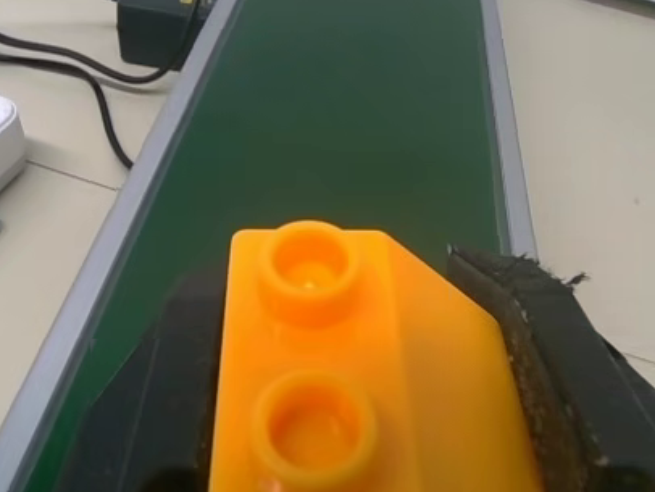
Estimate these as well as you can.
Question: does the surface at (425, 315) exceed 1.6 inches in distance from the camera
Answer: yes

Question: The surface at (571, 371) is how far from the camera, in inches? No need to be exact. Answer in a sentence.
Answer: From the lens, the surface at (571, 371) is about 3 inches away.

Question: What's the front-to-back distance from the surface at (212, 365) to the surface at (468, 83), relative to the camera, in inches? No need to be exact. Answer in a sentence.
Answer: Relative to the surface at (212, 365), the surface at (468, 83) is further back by 5 inches.

